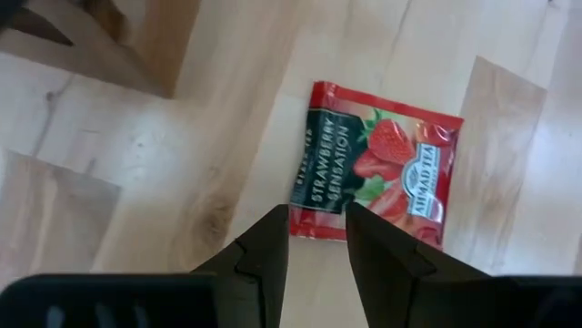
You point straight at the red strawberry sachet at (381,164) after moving 29 millimetres right and 12 millimetres up.
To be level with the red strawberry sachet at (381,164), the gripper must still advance 26 millimetres.
